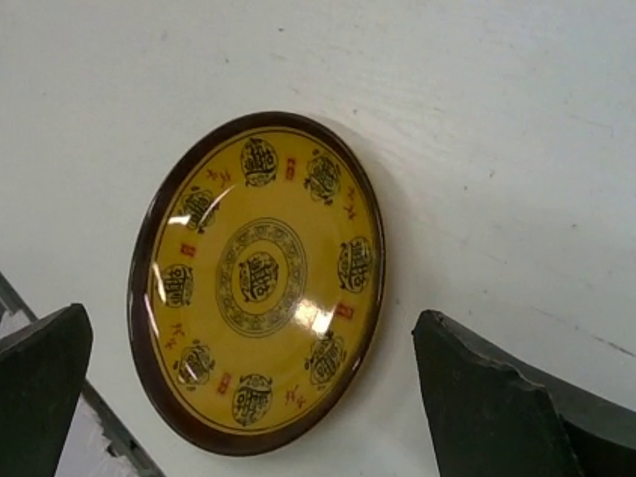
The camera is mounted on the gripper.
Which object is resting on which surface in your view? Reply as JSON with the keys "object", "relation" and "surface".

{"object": "yellow plate with a dark brown rim", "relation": "on", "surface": "white surface"}

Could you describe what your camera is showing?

A glossy yellow plate with a brown rim and black and red decorations lies on a scuffed white surface, with dark gripper fingers showing at the left and right.

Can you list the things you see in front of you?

I see a patterned plate, a white surface, and two dark gripper fingers at the edges.

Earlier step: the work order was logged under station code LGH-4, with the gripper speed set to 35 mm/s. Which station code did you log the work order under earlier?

The work order was logged under station code LGH-4.

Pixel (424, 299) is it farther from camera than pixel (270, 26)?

no

